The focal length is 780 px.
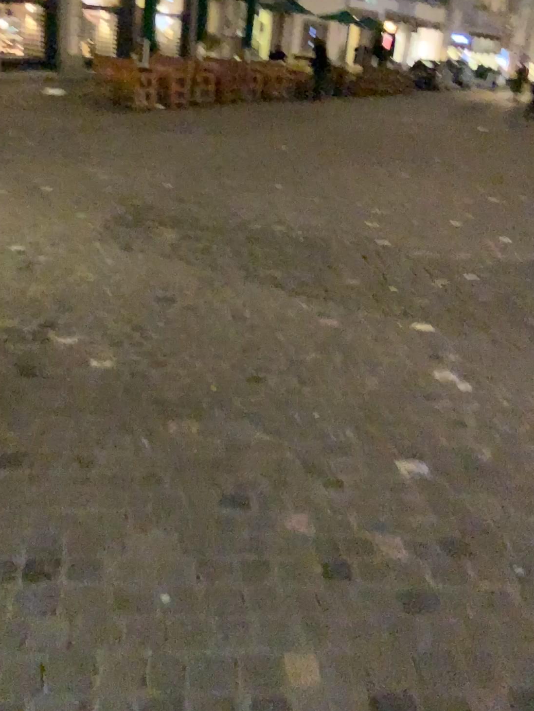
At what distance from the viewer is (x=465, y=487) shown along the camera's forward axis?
2.41 metres

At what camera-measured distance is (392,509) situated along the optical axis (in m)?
2.27

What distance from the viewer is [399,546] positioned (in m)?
2.12

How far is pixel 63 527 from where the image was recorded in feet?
6.74

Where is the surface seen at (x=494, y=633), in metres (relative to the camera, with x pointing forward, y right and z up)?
(1.85, 0.52, -0.64)

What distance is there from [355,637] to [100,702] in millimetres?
576

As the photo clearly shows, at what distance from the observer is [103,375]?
2.97 metres

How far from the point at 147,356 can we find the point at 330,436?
2.98ft

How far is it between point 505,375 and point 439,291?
1.13 metres

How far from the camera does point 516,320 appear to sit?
3.96 meters

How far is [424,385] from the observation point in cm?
309

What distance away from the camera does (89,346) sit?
127 inches

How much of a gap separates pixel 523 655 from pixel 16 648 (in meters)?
1.11

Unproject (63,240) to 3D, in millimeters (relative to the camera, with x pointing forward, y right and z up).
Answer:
(4813, -1277, 725)

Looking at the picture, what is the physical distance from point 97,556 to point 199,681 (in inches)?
18.4

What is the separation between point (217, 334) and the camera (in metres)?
3.44

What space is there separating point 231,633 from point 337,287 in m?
2.70

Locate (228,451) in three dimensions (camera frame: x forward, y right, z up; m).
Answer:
(2.50, -0.12, -0.31)
